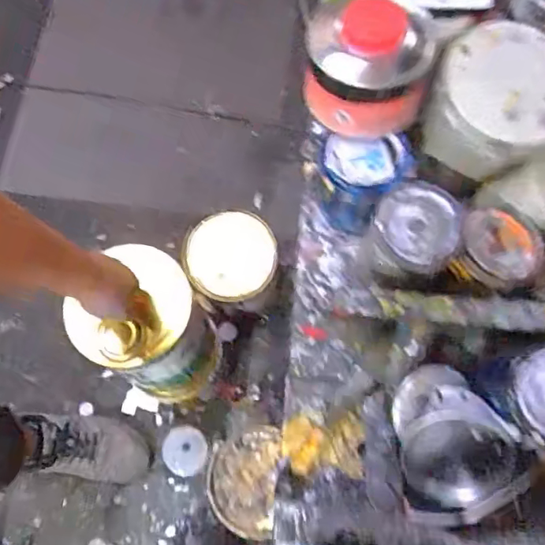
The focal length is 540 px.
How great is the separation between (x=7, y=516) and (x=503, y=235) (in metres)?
0.980

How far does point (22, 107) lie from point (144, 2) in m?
0.424

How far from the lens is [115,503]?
999 mm

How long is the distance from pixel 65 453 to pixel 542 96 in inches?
34.68

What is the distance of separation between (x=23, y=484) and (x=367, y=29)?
3.179ft

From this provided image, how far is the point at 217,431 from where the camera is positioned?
1.019 m

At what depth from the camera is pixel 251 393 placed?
106.5 cm

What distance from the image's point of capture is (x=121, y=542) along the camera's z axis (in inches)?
38.81

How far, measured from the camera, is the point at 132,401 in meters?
1.045

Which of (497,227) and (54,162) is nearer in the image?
(497,227)

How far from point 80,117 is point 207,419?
78.2 cm

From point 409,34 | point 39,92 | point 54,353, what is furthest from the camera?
point 39,92

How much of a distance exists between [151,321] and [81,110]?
0.808 metres

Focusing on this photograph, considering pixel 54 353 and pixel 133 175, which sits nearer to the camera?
pixel 54 353

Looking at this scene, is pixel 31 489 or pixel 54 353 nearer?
pixel 31 489

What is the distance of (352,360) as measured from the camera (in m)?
0.510

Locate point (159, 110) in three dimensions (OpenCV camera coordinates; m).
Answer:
(-0.273, -0.389, 1.321)

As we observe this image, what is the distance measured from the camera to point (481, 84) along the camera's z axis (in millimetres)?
455

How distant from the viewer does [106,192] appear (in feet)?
4.325

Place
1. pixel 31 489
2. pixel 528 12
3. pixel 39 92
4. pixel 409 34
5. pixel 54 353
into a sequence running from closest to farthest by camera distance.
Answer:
pixel 409 34 → pixel 528 12 → pixel 31 489 → pixel 54 353 → pixel 39 92

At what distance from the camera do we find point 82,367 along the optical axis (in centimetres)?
111.6

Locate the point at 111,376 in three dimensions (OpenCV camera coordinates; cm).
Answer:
(-33.1, 21.5, 109.8)

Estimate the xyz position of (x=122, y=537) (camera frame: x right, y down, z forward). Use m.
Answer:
(-0.281, 0.498, 0.988)
